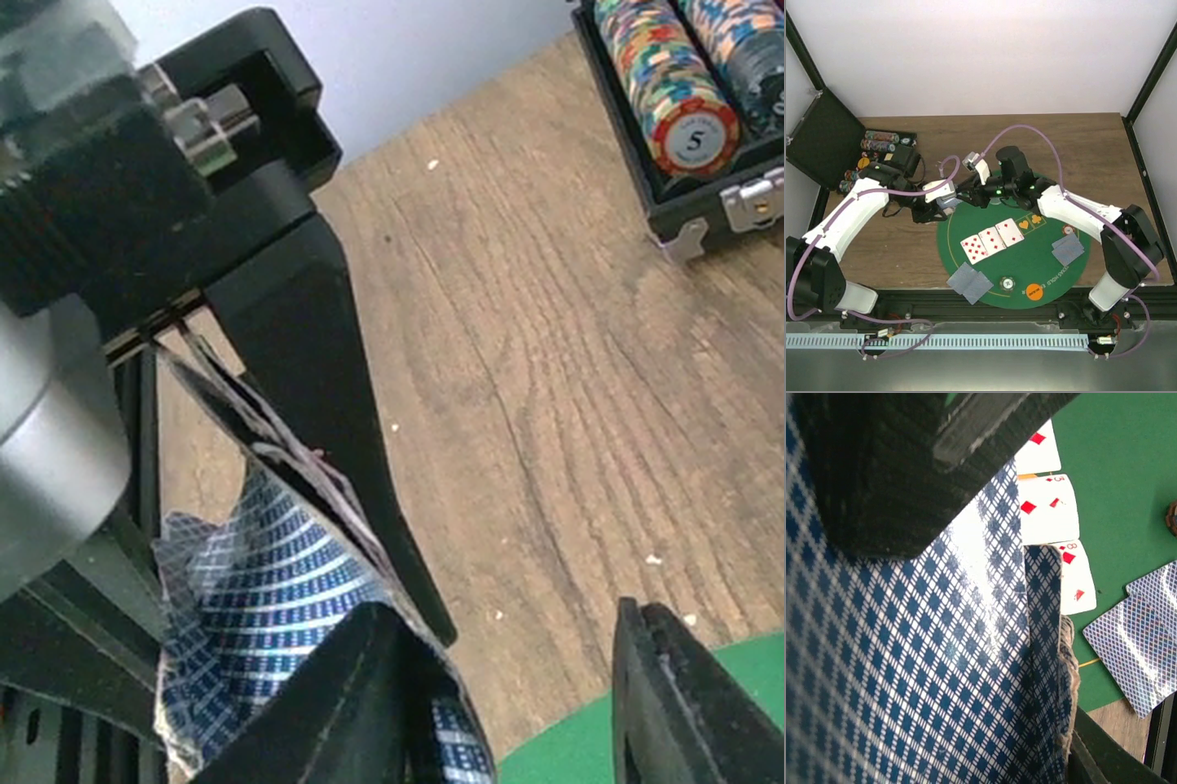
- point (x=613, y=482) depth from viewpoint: 33.3cm.
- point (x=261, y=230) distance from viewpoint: 11.7cm.
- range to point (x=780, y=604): 27.5cm.
